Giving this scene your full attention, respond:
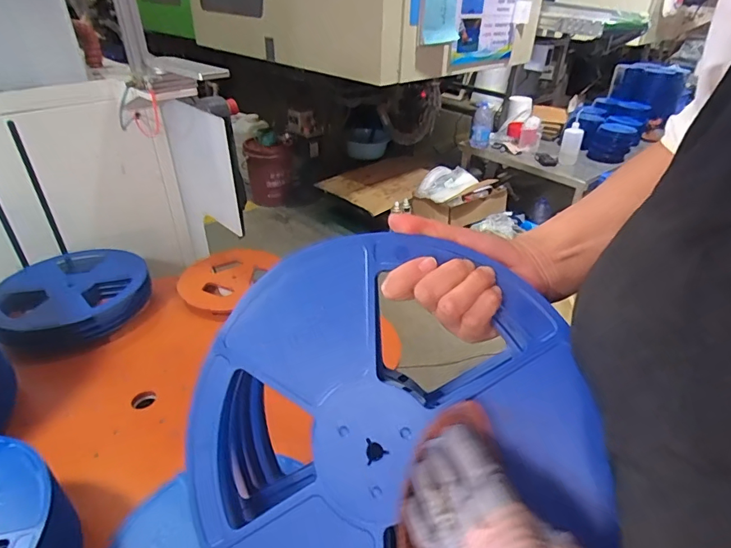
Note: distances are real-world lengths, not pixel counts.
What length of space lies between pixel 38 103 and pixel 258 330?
37.85 inches

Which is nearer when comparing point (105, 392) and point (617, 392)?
point (617, 392)

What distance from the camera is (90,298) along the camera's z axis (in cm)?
99.9

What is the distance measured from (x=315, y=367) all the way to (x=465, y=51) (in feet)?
7.748

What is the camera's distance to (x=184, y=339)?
39.10 inches

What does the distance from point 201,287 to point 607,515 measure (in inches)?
39.13

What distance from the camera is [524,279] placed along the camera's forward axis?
0.325m

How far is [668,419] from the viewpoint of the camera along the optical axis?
18.3cm

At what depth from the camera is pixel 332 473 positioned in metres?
0.334

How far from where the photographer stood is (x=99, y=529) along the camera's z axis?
28.08 inches

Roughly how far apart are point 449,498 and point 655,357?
154mm

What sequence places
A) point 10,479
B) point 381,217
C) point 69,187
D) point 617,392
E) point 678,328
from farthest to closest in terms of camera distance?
point 381,217
point 69,187
point 10,479
point 617,392
point 678,328

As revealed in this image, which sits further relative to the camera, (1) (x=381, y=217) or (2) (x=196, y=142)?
(1) (x=381, y=217)

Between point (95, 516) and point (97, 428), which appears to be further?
point (97, 428)

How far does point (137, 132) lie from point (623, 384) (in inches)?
46.69

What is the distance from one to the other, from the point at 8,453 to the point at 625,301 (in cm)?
74.3

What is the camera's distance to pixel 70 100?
3.309 ft

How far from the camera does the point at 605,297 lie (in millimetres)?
239

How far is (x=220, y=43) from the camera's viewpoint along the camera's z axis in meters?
2.338

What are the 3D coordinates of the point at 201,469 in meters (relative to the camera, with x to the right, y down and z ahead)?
(-0.133, 0.160, 0.370)

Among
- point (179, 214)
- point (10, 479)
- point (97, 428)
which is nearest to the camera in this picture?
point (10, 479)

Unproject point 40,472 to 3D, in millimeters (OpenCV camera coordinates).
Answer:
(-418, 255, 591)

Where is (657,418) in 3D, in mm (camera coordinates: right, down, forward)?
(126, 62, 189)
